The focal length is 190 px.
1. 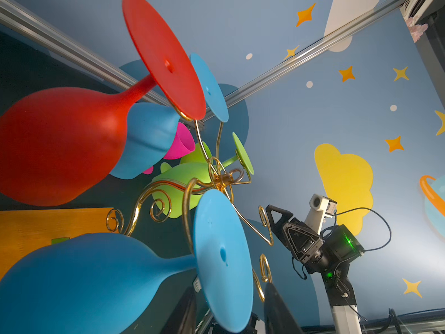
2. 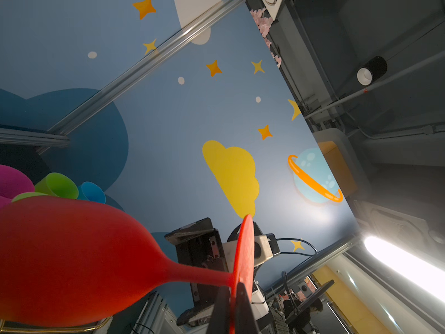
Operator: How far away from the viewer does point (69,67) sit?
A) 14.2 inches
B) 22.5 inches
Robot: B
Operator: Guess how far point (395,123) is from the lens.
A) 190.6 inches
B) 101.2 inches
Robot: B
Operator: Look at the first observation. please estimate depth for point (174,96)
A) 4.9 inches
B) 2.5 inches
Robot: A
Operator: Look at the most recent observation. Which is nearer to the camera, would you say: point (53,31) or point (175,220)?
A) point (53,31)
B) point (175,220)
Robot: A
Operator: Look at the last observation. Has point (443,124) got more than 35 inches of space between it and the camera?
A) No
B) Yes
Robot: B
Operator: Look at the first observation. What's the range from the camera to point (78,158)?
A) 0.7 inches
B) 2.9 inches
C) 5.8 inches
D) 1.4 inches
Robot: C
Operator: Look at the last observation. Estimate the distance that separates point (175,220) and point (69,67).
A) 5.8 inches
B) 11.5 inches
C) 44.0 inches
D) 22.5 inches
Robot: D
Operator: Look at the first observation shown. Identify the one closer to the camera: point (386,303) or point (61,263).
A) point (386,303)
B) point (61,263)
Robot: B
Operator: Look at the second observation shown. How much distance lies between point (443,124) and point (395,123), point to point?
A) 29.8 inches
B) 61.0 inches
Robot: A
